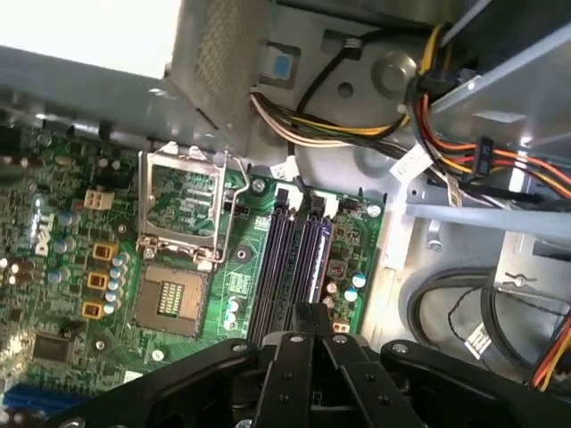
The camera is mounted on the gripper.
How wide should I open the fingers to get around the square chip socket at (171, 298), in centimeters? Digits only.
4.0

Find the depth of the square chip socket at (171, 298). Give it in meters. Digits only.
0.218

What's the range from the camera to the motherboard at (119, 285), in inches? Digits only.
8.5

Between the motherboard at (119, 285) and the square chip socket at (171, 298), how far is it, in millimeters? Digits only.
32

